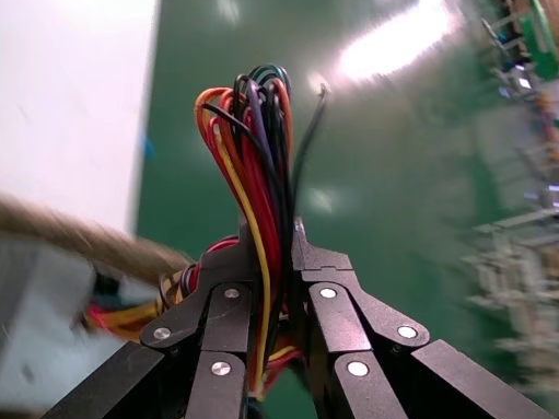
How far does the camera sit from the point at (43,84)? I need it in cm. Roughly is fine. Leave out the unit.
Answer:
60
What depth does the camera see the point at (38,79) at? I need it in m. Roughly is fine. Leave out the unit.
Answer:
0.60
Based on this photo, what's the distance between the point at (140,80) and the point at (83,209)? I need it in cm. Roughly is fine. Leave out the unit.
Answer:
25
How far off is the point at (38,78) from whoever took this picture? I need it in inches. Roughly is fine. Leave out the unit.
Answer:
24
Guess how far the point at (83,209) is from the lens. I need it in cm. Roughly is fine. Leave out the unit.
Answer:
60
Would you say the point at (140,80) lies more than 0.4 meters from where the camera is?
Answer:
Yes.
